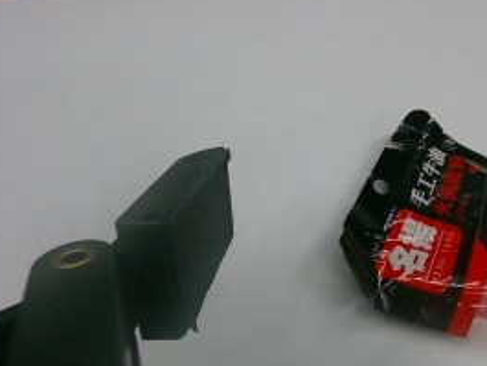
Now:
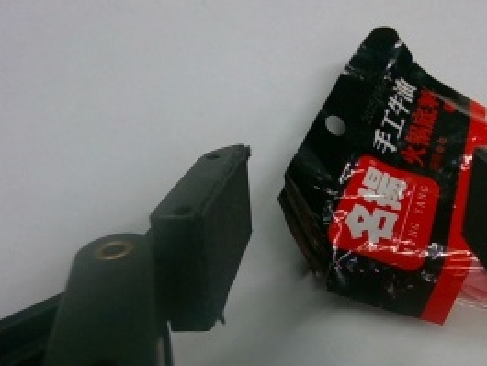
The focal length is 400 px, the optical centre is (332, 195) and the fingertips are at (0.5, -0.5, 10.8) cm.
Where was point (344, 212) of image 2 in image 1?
[388, 251]
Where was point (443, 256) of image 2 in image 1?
[462, 285]
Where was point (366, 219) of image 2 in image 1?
[404, 257]
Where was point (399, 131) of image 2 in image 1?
[432, 189]
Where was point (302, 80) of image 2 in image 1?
[356, 151]
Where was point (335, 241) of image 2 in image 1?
[380, 273]
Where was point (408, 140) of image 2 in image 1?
[439, 196]
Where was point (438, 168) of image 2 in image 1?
[462, 218]
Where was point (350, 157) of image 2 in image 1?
[391, 210]
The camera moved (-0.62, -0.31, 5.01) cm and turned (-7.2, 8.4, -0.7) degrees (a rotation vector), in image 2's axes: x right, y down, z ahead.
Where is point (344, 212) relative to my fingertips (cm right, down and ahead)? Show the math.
In image 1: (388, 251)
Lens distortion: small
Without the rotation = (388, 251) rotated by (7.2, -8.4, 0.7) degrees = (328, 200)
Parallax in x = 328 - 344 = -16 px
Pixels from centre = 328 - 332 = -4 px
Depth = (focal length · move right - pixels from centre · move ahead) / parallax = (400 · (-0.62) - (-4) · 5.01) / (-16) = (-248 - (-20.04)) / (-16) = -227.96 / (-16) = 14.2 cm
Right of the camera = (x - centre x) · depth / focal length = (344 - 332) · 14.2 / 400 = 0.4 cm
Down from the camera = (y - centre y) · depth / focal length = (212 - 195) · 14.2 / 400 = 0.6 cm
Offset = (right, down, depth) - fingertips = (0.4, 0.6, 14.2) - (0.5, -0.5, 10.8) = (-0.1, 1.1, 3.4) cm
Is that point where the fingertips would close? no
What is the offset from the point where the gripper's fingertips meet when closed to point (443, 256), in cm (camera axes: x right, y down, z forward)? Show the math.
In image 1: (462, 285)
Lens distortion: small
Without the rotation = (462, 285) rotated by (7.2, -8.4, 0.7) degrees = (397, 232)
Parallax in x = 397 - 443 = -46 px
Pixels from centre = 397 - 332 = 65 px
Depth = (focal length · move right - pixels from centre · move ahead) / parallax = (400 · (-0.62) - 65 · 5.01) / (-46) = (-248 - 325.65) / (-46) = -573.65 / (-46) = 12.5 cm
Right of the camera = (x - centre x) · depth / focal length = (443 - 332) · 12.5 / 400 = 3.5 cm
Down from the camera = (y - centre y) · depth / focal length = (256 - 195) · 12.5 / 400 = 1.9 cm
Offset = (right, down, depth) - fingertips = (3.5, 1.9, 12.5) - (0.5, -0.5, 10.8) = (3.0, 2.4, 1.7) cm
Is that point where the fingertips would close? no
